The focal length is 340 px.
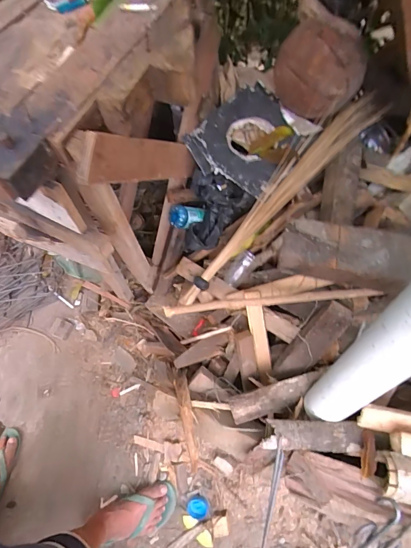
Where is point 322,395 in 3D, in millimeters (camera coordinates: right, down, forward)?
(233, 242, 678)

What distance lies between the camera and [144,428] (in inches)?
40.96

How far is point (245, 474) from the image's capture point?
933 mm

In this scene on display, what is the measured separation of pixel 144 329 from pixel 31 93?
2.389 feet

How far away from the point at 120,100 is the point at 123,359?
2.669ft

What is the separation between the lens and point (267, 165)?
0.886 m

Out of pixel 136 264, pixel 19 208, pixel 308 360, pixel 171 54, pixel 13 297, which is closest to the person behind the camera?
pixel 171 54

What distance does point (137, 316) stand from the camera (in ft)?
3.755

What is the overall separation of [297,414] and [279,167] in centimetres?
60.1

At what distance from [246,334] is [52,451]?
0.742m

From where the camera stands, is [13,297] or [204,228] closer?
[204,228]

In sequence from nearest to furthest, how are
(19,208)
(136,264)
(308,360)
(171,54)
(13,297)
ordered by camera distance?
(171,54) → (19,208) → (308,360) → (136,264) → (13,297)

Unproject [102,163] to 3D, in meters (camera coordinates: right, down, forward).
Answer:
(-0.176, -0.188, 0.579)

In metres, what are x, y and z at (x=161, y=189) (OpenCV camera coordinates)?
(-0.178, -0.342, 1.377)

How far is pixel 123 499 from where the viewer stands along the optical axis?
37.64 inches

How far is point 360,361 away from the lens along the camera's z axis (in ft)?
1.785

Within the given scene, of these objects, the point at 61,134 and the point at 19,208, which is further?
the point at 19,208

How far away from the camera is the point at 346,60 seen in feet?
2.457

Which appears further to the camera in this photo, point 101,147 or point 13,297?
point 13,297

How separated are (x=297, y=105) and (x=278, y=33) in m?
0.450

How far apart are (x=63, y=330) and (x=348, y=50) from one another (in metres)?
1.166

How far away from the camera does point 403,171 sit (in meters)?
0.856

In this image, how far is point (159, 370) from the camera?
3.474 ft
